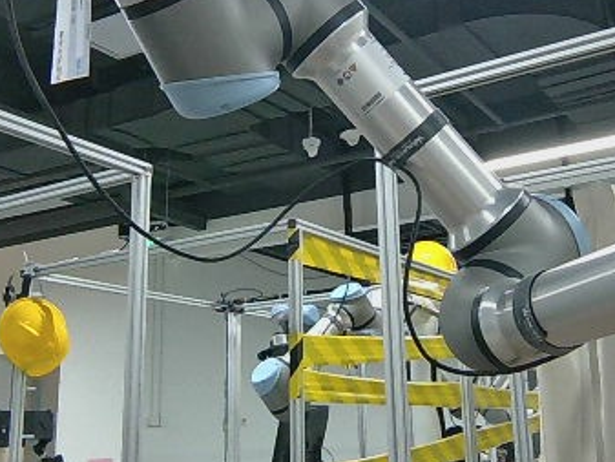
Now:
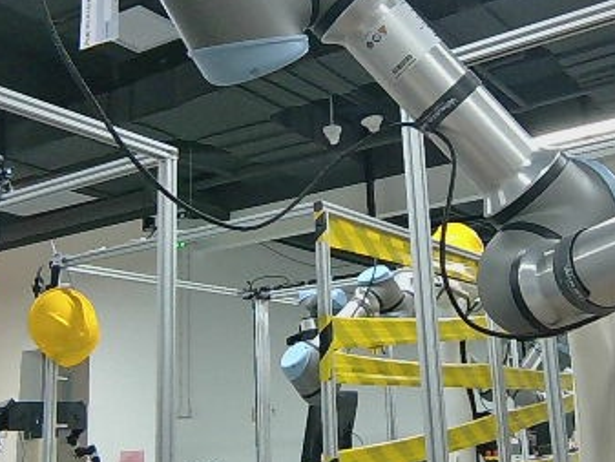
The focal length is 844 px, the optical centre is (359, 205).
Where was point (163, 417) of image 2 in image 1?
[129, 433]
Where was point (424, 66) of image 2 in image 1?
[393, 104]
